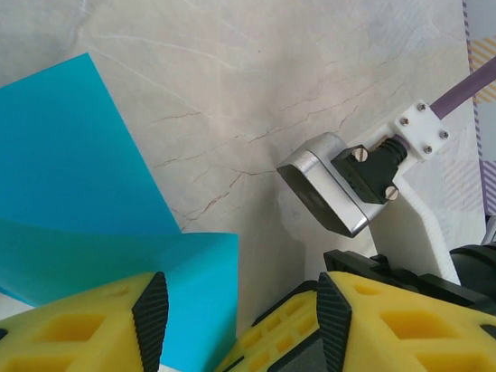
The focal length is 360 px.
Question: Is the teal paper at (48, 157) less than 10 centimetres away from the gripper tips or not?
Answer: yes

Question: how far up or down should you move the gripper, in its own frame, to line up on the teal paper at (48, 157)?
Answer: up by 2.3 centimetres

